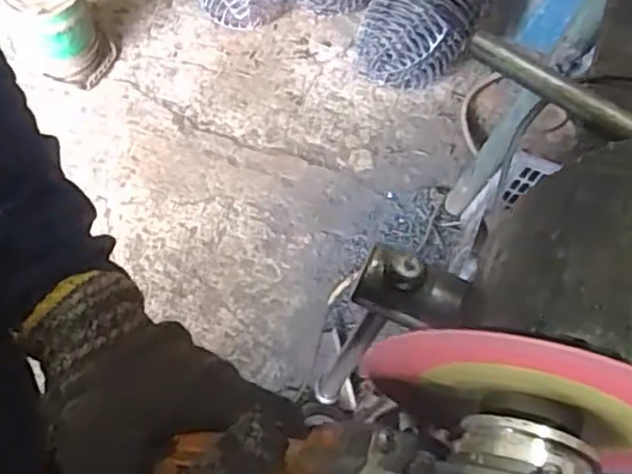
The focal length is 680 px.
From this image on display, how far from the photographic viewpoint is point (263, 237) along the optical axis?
1.436 meters

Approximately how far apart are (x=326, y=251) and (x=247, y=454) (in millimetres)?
1205

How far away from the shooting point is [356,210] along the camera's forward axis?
1480 mm

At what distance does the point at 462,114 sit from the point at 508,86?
0.457 ft

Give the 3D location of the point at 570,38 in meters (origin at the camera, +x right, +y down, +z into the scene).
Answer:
(0.360, -0.283, 0.969)

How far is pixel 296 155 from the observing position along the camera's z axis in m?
1.538

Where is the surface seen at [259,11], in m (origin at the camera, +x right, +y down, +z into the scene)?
(-0.146, -0.574, 1.674)

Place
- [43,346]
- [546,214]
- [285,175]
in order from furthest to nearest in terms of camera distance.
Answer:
[285,175], [43,346], [546,214]

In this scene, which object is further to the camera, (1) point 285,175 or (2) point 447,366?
(1) point 285,175

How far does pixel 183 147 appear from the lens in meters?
1.512

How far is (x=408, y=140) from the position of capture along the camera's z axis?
158.6 centimetres

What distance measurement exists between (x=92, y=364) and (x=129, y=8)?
1.522 m

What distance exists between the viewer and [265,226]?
144.5cm

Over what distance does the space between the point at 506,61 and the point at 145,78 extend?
1201mm

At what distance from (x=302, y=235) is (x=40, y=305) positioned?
111.7cm

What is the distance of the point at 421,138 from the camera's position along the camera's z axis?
159.3 cm

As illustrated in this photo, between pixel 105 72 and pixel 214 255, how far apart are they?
53.7 cm

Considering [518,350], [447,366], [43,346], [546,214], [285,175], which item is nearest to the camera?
[518,350]

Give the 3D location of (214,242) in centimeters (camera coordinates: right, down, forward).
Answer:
(-21.7, 1.0, 142.6)

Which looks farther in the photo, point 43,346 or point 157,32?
point 157,32

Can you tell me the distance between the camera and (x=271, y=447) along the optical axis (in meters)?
0.237

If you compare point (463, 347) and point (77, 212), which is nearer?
point (463, 347)

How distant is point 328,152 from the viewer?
60.99 inches
